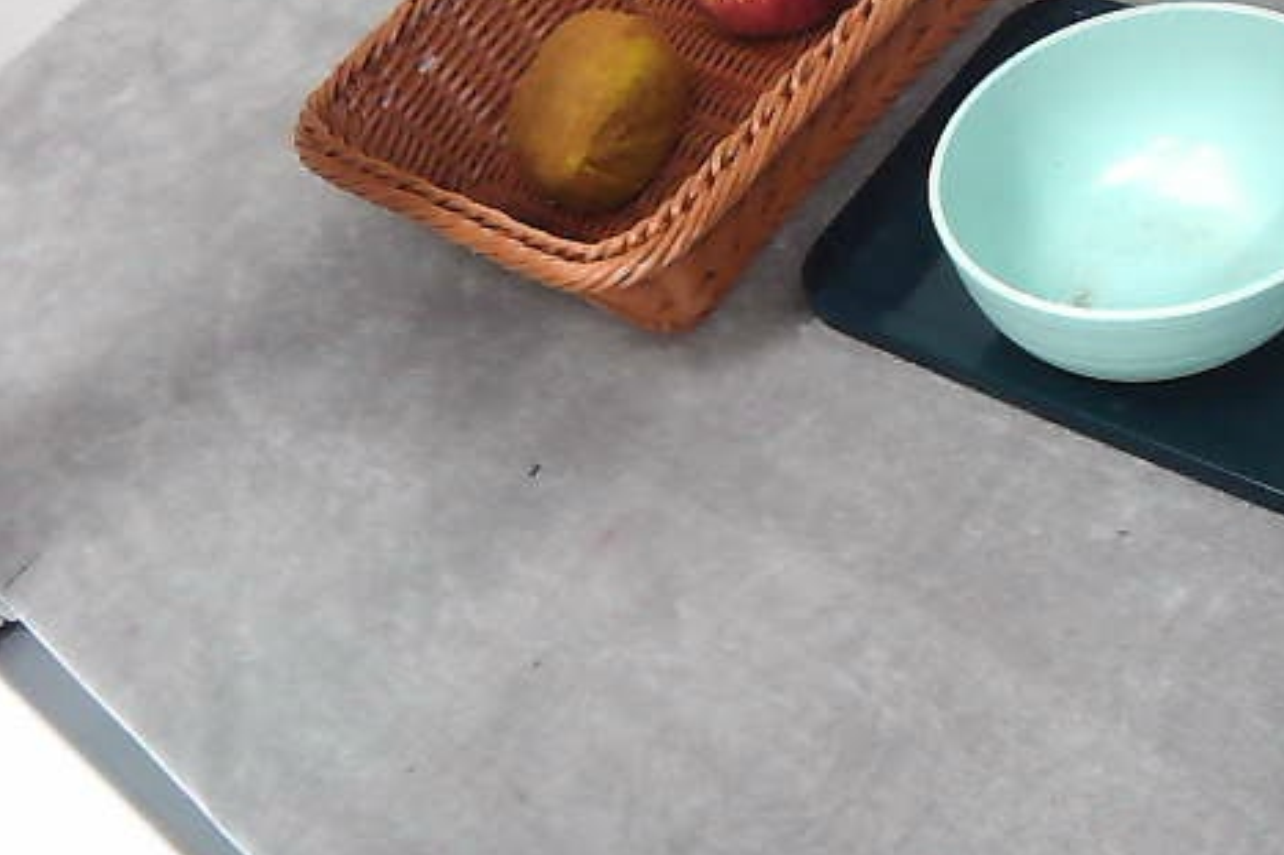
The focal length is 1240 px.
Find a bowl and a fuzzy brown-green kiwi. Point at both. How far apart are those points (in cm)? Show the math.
Bowl: pixel (1158, 180), depth ≈ 39.5 cm
Fuzzy brown-green kiwi: pixel (603, 97), depth ≈ 43.0 cm
Offset across the image ≈ 18.5 cm
Depth offset = 43.0 − 39.5 = 3.5 cm
Straight-line distance = √(offset across the image² + depth offset²) = √(18.5² + 3.5²) = 18.8 cm
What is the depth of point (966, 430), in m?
0.387
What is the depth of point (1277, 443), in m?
0.349
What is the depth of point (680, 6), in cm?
51.8
